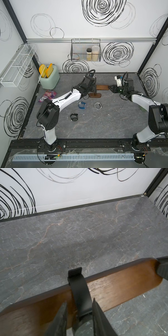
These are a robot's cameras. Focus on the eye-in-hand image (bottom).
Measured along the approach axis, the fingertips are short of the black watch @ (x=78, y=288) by 2 centimetres.
